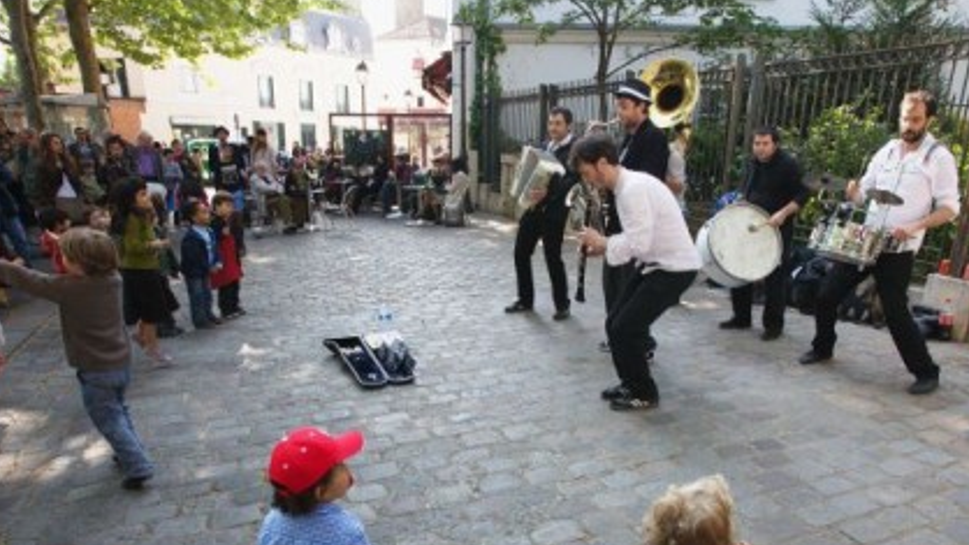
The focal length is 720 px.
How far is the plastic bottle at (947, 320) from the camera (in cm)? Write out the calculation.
Edges: (944, 302), (953, 340)
Real size ~ 35.9 cm
Size in pixels = sqrt((953 - 944)**2 + (340 - 302)**2) = 39 px
Depth = focal length * real size / size in pixels = 720 * 35.9 / 39 = 662.8 cm
